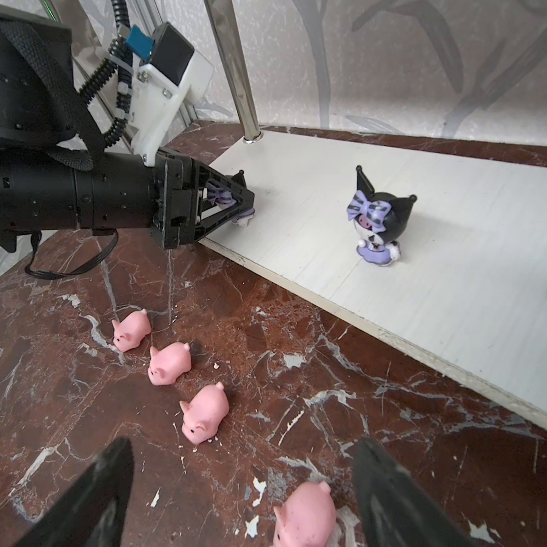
In which direction, leftward or rightward from the camera, would a sideways sweep of the pig located at (206, 411) bring it into contact with the black-and-lilac horned figurine located at (379, 211)?
Answer: Rightward
If y grows downward from the top of the photo, does the black-and-lilac horned figurine located at (379, 211) have a bigger y than the pig located at (206, 411)?
Answer: No
If you sort the pig located at (206, 411) and the black-and-lilac horned figurine located at (379, 211) by x ascending, which is at index 0, the black-and-lilac horned figurine located at (379, 211) or the pig located at (206, 411)?
Answer: The pig
